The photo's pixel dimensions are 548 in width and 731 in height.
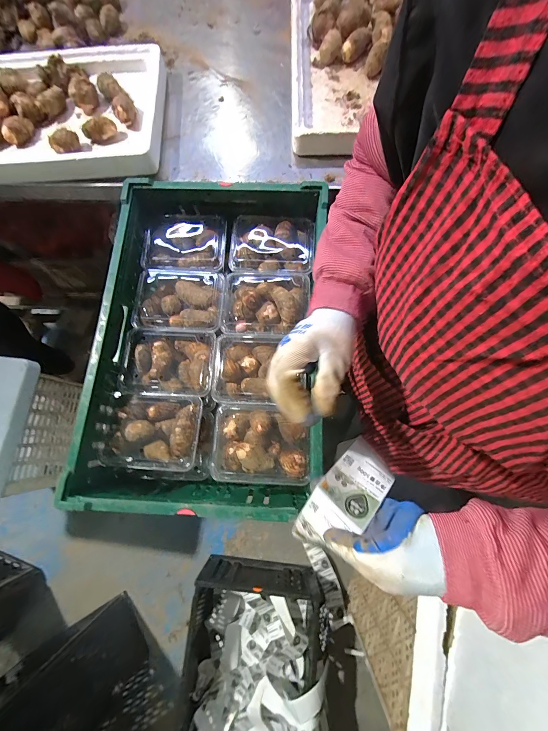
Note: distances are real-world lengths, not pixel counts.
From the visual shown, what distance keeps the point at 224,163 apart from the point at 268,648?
147.3 cm

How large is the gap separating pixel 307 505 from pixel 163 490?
0.360 meters

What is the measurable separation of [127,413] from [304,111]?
690 mm

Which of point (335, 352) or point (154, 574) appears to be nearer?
point (335, 352)

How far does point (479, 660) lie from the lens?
0.527 metres

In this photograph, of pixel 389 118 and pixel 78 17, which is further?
pixel 78 17

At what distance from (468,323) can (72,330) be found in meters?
1.686

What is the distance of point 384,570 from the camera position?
0.250 metres

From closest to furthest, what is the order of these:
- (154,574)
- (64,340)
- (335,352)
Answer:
(335,352) < (154,574) < (64,340)

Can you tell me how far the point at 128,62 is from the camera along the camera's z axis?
0.658m

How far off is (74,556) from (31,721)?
1.543 ft

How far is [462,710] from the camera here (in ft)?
1.669

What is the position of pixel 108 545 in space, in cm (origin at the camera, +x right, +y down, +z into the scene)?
(-65.5, 71.1, 114.5)

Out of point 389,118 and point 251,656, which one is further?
point 251,656

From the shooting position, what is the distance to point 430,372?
9.11 inches

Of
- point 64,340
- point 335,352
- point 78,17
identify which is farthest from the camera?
point 64,340

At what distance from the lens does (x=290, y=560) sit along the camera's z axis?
1.133 m

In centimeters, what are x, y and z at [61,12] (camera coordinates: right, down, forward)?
(-48.7, -80.8, 66.3)

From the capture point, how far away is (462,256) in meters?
0.180

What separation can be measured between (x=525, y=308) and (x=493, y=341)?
1.24 inches

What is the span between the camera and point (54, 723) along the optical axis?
2.602ft

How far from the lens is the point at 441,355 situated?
0.216 m

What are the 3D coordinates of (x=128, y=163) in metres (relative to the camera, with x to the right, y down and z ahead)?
(-0.300, -0.415, 0.594)
